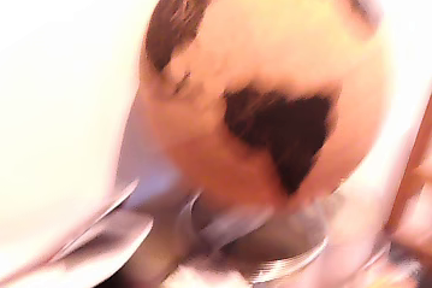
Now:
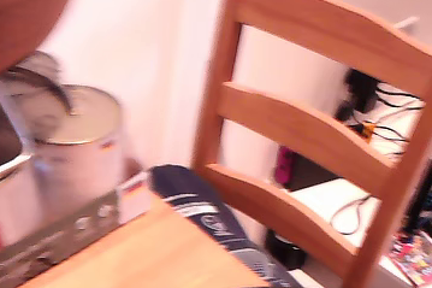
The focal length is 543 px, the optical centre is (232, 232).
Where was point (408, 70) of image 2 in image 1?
out of view
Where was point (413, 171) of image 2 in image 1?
out of view
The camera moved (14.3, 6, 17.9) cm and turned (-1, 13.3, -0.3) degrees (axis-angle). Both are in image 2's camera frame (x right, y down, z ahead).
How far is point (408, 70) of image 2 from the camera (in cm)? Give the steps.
In image 1: out of view, so can't triangulate
Depth by eye ≈ 60.1 cm
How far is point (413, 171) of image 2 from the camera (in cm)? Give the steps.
In image 1: out of view, so can't triangulate
Depth by eye ≈ 62.7 cm
